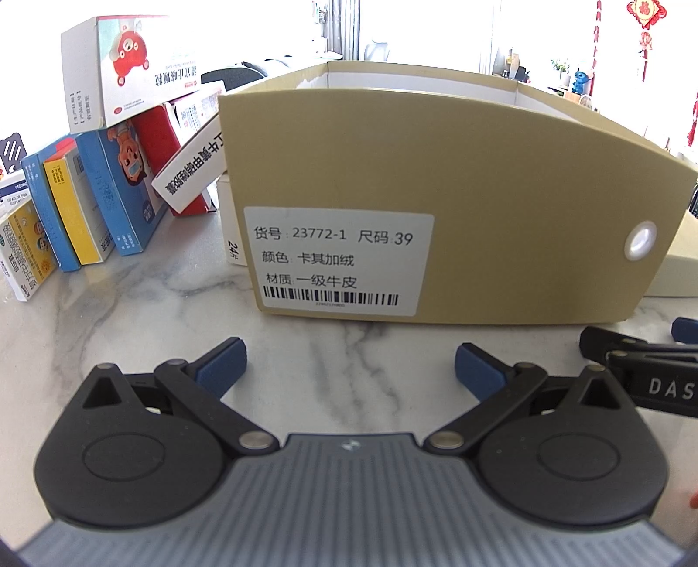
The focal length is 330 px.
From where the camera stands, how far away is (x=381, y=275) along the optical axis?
15.3cm

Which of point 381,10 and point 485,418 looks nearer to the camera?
point 485,418

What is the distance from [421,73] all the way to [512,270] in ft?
0.982

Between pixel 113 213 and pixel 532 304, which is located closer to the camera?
pixel 532 304

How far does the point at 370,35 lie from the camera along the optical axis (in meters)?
3.582

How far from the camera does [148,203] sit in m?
0.233

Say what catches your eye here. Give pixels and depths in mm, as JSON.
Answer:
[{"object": "marble table", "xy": [153, 305], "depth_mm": 183}, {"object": "open shoebox", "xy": [436, 183], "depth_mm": 122}]

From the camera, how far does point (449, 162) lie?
116 millimetres

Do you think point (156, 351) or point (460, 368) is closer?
point (460, 368)

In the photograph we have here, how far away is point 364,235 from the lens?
0.139 m

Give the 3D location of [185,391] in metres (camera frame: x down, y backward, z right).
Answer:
(0.032, -0.074, -0.044)

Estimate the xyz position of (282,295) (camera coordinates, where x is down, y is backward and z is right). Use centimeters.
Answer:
(1.4, -16.6, -3.5)

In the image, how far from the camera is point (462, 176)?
0.389 feet

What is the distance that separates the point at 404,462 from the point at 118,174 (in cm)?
24.6

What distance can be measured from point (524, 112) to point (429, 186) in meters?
0.049

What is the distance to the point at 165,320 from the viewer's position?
17.5cm

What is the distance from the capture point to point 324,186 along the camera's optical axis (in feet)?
0.416

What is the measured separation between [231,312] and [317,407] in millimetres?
80
